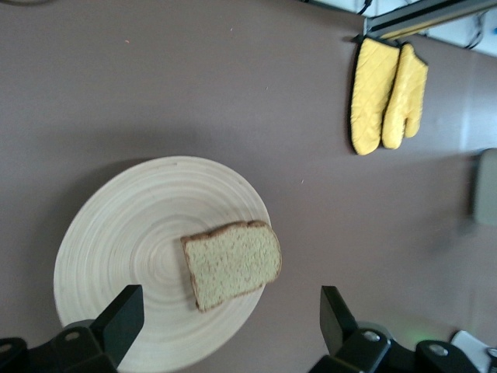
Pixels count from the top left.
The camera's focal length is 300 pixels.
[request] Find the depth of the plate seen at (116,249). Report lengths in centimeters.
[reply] Depth: 38.1 centimeters.
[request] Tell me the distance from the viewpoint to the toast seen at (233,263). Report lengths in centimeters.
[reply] Looks like 45.6 centimeters.
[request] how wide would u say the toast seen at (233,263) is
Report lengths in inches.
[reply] It's about 5.7 inches across.
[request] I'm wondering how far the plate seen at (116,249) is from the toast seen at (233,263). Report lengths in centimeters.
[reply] Straight line: 16.6 centimeters.
